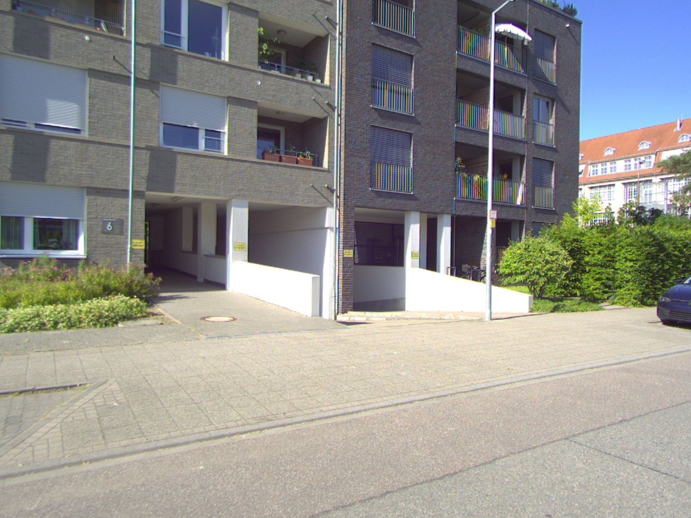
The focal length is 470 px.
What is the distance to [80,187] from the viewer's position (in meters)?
12.4

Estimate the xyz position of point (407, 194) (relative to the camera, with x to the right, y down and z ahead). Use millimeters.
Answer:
(2376, -2379, 18180)

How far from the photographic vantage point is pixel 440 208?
63.0ft

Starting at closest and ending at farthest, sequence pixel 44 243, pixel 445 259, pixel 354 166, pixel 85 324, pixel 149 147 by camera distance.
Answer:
pixel 85 324 < pixel 44 243 < pixel 149 147 < pixel 354 166 < pixel 445 259

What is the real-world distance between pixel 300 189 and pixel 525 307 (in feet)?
26.4

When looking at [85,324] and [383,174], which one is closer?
[85,324]

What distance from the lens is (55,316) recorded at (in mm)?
8388

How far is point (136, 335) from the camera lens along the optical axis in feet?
25.1

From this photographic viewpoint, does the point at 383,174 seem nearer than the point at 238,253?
No

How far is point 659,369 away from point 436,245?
1283 cm

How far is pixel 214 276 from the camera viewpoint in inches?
637

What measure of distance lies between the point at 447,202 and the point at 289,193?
7109mm

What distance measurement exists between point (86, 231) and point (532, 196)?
19.1 m

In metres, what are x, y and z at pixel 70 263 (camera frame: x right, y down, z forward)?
(-7.35, 0.12, 12.20)

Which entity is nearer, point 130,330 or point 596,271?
point 130,330

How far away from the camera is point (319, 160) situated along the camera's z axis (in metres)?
16.8

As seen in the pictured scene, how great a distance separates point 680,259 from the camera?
57.4 ft

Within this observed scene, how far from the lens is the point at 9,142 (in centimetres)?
1138

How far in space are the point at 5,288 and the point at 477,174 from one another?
18.0 meters

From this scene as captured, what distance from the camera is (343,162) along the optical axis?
652 inches

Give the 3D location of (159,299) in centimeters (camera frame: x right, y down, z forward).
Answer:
(-470, 99, 1161)

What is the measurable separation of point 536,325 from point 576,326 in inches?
36.4

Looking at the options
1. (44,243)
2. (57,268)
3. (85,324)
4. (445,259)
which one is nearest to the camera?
(85,324)
